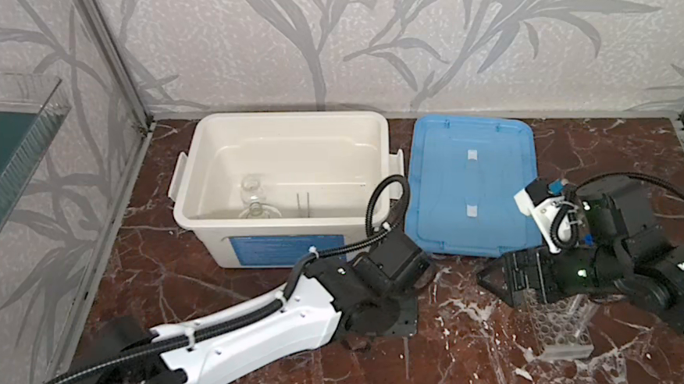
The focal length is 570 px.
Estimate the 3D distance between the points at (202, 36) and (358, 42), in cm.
30.3
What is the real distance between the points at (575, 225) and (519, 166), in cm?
46.5
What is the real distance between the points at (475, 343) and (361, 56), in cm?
59.9
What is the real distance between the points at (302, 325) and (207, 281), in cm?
49.3
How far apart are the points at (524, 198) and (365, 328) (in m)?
0.257
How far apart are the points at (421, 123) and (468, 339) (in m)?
0.478
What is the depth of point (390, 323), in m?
0.735
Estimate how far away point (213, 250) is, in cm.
95.0
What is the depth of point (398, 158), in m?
0.977
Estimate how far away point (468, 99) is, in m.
1.262
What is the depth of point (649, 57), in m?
1.178
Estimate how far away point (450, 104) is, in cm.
127.2
